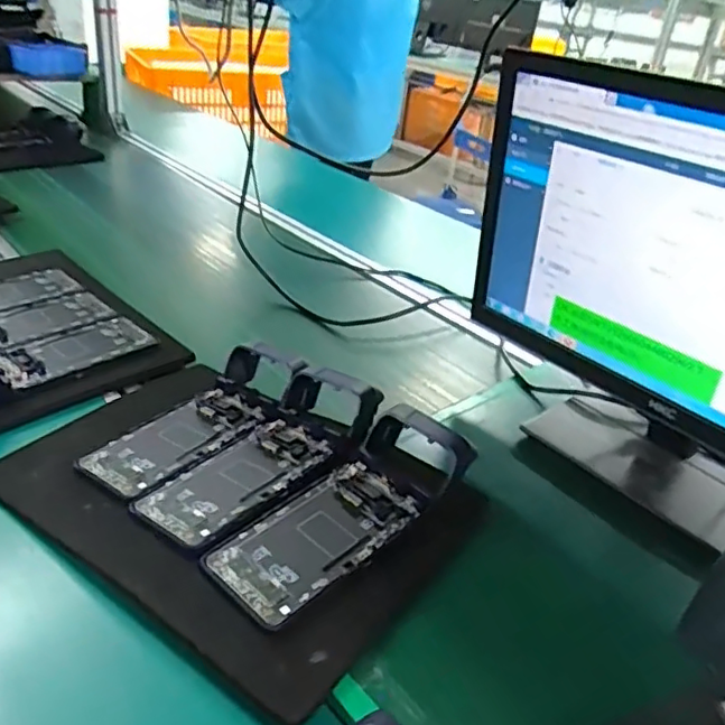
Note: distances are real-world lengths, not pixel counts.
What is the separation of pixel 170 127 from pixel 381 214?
0.582 m

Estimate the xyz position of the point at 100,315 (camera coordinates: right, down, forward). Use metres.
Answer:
(-0.291, -0.052, 0.735)

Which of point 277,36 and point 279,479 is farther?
point 277,36

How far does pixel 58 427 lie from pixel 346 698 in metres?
0.375

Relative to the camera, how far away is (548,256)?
1.990 feet

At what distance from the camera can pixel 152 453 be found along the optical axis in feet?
1.810

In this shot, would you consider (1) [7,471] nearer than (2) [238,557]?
No

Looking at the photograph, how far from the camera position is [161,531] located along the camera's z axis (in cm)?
47.2

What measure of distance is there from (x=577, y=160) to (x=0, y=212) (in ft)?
2.651

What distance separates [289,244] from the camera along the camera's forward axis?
1000 mm

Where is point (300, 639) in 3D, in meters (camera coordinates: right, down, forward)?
(-0.038, 0.172, 0.415)

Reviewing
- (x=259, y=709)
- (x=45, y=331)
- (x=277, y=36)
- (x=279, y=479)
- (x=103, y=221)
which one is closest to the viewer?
(x=259, y=709)

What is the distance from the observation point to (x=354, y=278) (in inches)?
38.68

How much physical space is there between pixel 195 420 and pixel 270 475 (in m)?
0.111

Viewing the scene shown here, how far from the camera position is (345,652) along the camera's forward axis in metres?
0.419

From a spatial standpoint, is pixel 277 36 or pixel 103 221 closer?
pixel 103 221

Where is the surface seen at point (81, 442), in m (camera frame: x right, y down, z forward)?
(-0.242, 0.068, 0.570)

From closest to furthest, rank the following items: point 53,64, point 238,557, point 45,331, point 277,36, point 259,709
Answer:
point 259,709 → point 238,557 → point 45,331 → point 53,64 → point 277,36

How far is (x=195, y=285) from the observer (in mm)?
1060

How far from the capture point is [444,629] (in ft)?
1.468

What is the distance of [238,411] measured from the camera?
609 mm

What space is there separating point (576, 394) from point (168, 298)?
65.3 centimetres

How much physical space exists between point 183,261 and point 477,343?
0.483m
